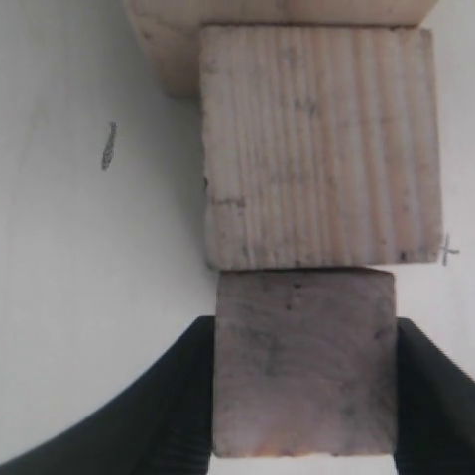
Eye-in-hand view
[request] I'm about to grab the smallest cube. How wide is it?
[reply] 3.5 centimeters.
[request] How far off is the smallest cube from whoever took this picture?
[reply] 9.0 centimeters.
